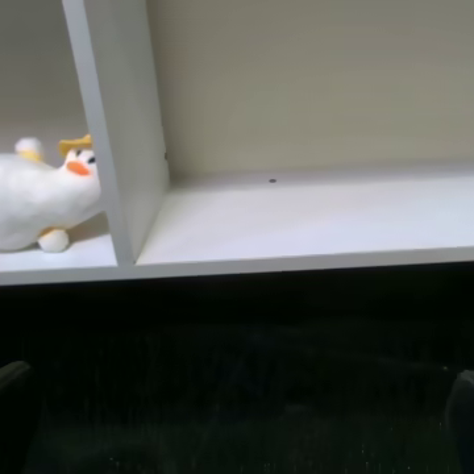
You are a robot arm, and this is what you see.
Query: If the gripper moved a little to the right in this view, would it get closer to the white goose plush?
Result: No
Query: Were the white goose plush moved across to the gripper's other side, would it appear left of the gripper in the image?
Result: No
